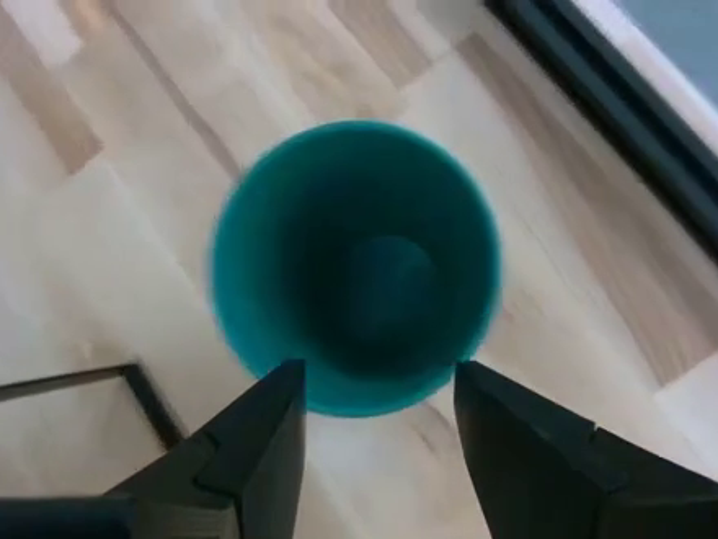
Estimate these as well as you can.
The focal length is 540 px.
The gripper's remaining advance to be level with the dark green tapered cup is 14 centimeters.
